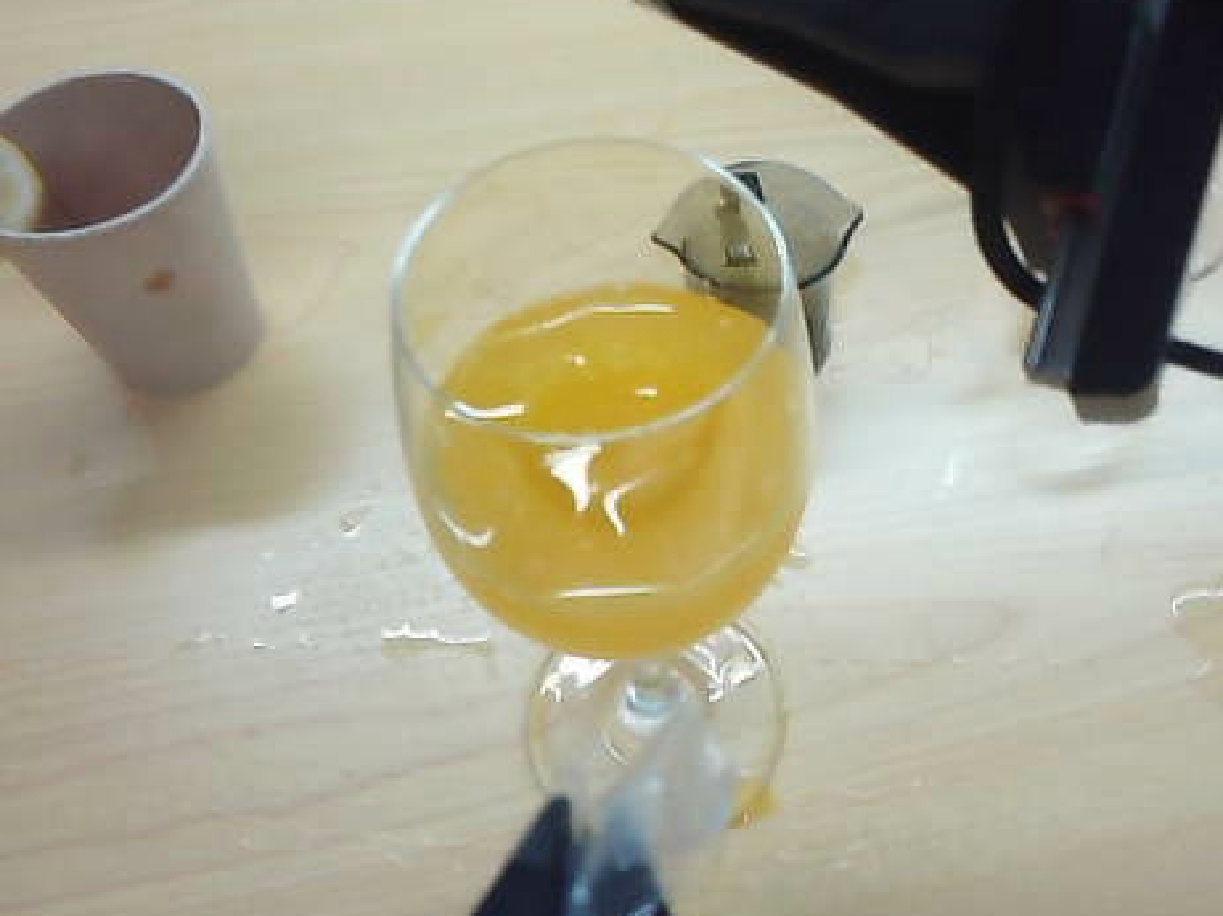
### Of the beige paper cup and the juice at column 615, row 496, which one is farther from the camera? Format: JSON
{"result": "beige paper cup"}

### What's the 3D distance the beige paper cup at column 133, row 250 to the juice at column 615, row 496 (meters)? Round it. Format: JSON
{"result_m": 0.23}

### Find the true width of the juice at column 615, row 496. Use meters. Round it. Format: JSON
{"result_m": 0.07}

